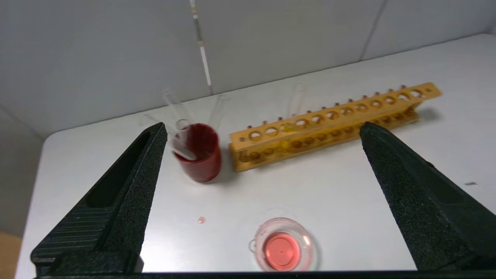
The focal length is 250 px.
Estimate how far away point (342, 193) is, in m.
0.46
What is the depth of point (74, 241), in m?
0.07
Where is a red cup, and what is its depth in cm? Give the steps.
Pixel: (202, 169)
Edge pixels: (189, 175), (214, 130)
Size in pixels = √((214 − 189)² + (175 − 130)²) = 51 px
Real size ≈ 9.4 cm
Distance from the camera = focal length × real size / size in pixels = 250 × 9.4 / 51 = 46.1 cm
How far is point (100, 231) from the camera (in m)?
0.07
